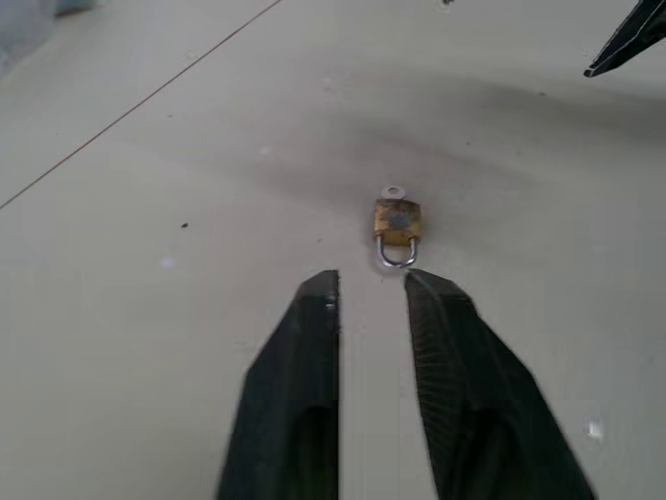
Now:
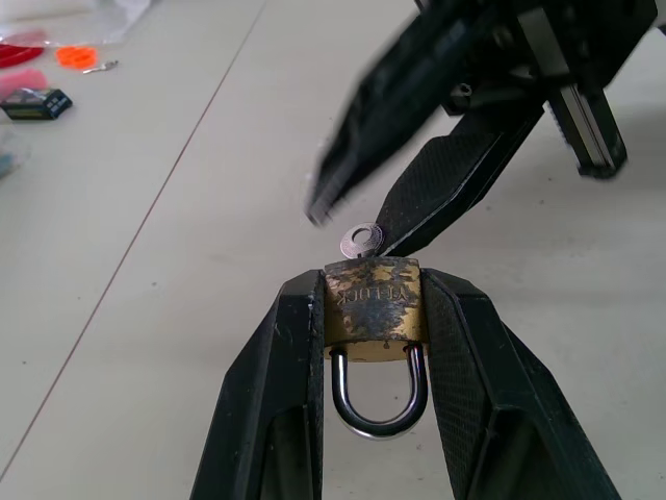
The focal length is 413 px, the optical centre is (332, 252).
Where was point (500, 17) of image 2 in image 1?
out of view
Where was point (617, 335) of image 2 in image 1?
[520, 261]
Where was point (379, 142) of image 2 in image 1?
moved
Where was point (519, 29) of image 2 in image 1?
out of view
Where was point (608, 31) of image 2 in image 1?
out of view
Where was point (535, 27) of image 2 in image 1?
out of view
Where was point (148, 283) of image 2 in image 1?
[170, 119]
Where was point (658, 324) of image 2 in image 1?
[559, 264]
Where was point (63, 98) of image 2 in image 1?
out of view
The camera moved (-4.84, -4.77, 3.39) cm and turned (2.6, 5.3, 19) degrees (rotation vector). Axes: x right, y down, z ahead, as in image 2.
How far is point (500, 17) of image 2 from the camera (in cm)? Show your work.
Same point in image 1: out of view, so can't triangulate
Estimated depth ≈ 10.4 cm
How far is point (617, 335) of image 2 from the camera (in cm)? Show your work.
Same point in image 1: (520, 261)
Lens distortion: small
Corrected for the turn = (520, 261) rotated by (-2.6, -5.3, -19) degrees = (472, 225)
Disparity in x = 472 - 617 = -145 px
Pixels from centre = 472 - 332 = 140 px
Depth = (focal length * move right - pixels from centre * move ahead) / disparity = (413 * (-4.84) - 140 * 3.39) / (-145) = (-1998.92 - 474.6) / (-145) = -2473.52 / (-145) = 17.1 cm
